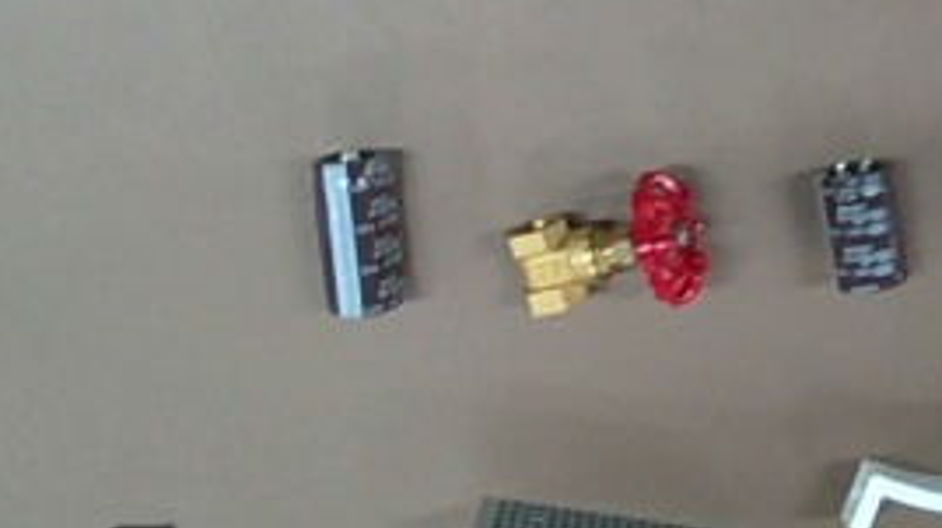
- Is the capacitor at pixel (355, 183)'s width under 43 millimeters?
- yep
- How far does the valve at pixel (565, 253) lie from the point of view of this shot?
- Maybe 524 millimeters.
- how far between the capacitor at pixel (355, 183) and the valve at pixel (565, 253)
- roughly 84 millimeters
